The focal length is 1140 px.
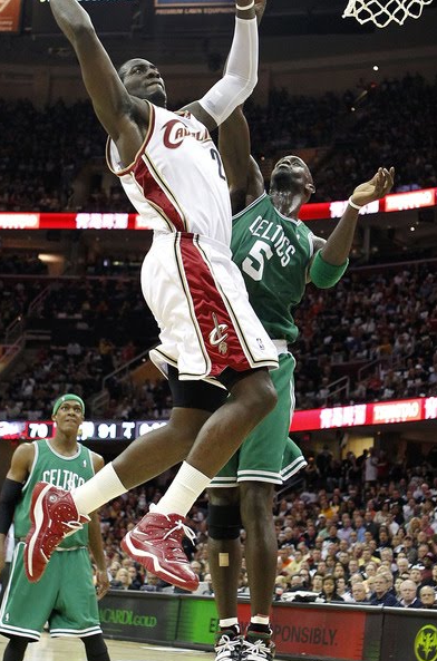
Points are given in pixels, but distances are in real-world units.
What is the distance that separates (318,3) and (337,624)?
68.0 ft

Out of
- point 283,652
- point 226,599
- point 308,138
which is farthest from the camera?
point 308,138

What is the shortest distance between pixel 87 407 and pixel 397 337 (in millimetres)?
8851

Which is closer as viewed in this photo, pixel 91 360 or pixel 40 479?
pixel 40 479

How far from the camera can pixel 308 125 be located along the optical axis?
34.7 m

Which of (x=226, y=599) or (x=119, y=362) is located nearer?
(x=226, y=599)

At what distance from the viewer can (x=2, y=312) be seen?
118 ft

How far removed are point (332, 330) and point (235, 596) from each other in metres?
25.0

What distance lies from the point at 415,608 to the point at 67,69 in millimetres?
29322

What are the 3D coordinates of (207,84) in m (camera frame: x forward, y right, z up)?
(37.40, -0.35, 8.11)

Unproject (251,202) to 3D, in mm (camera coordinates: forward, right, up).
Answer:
(5751, 166, 647)

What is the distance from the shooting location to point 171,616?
1616cm

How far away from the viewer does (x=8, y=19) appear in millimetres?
27695

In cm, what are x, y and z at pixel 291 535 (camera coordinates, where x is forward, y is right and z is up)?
(1978, 126, -354)

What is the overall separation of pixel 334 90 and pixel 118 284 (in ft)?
30.4

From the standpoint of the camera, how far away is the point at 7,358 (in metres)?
34.4

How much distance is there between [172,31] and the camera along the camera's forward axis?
27.0 metres

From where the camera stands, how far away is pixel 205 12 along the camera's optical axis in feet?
87.2

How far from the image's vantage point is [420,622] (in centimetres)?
1270

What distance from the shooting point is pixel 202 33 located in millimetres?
27635

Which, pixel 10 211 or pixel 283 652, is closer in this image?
pixel 283 652

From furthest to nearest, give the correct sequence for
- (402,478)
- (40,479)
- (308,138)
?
(308,138)
(402,478)
(40,479)

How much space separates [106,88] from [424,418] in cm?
1949
